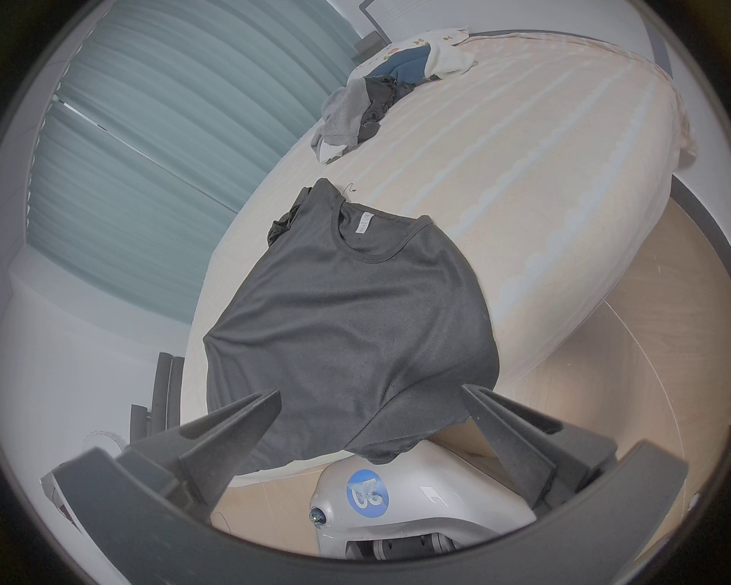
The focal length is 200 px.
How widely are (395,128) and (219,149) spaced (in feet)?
4.99

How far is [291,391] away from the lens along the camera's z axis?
0.22 metres

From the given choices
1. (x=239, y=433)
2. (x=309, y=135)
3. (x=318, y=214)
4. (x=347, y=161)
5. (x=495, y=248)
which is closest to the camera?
(x=239, y=433)

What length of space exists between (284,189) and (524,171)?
25.96 inches

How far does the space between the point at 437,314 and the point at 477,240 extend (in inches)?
2.97

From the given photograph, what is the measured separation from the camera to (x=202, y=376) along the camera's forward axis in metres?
0.48

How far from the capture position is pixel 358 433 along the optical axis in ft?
0.53

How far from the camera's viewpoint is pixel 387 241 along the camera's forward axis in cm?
22.1

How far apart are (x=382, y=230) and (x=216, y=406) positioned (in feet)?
1.62

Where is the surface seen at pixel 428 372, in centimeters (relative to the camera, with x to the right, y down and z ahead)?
(5.0, 6.1, 14.2)

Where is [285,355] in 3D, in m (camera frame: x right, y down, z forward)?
(-0.107, 0.085, 0.250)

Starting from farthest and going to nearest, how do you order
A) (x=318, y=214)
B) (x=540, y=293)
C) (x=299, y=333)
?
(x=318, y=214) → (x=299, y=333) → (x=540, y=293)

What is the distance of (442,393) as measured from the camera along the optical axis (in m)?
0.14

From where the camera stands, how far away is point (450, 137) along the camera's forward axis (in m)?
0.23

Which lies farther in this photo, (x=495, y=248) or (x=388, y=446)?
(x=388, y=446)

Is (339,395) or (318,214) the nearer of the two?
(339,395)

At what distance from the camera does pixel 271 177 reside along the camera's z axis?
0.91m

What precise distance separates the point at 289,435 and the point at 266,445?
0.06m

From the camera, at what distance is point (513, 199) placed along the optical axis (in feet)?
0.48

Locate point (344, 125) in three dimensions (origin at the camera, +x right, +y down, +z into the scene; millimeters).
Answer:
(-43, -355, 340)

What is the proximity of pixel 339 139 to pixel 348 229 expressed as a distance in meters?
0.26

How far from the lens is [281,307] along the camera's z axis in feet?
0.96

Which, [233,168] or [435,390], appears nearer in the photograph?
[435,390]
